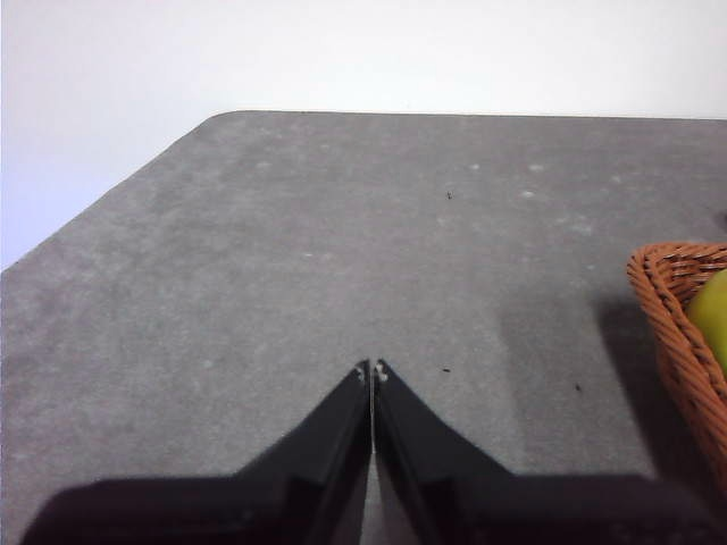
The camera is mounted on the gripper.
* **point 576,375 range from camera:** 304 millimeters
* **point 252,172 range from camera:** 574 millimeters
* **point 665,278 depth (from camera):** 292 millimeters
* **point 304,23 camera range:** 710 millimeters
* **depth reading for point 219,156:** 620 millimeters
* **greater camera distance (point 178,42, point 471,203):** point 178,42
